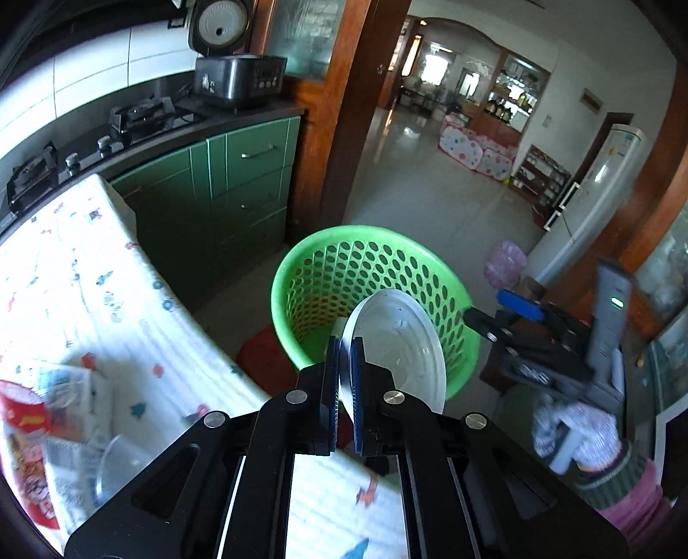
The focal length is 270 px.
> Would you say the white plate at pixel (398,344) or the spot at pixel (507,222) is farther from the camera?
the spot at pixel (507,222)
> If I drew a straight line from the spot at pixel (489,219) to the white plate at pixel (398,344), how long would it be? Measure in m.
2.55 m
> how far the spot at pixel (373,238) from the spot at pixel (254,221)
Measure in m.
0.76 m
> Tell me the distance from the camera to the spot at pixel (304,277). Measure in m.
0.37 m
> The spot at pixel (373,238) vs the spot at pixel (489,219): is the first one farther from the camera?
no
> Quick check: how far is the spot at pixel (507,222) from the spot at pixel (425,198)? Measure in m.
1.01 m
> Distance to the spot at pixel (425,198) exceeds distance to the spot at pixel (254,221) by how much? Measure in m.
1.14 m
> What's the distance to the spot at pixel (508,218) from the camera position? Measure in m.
2.43 m
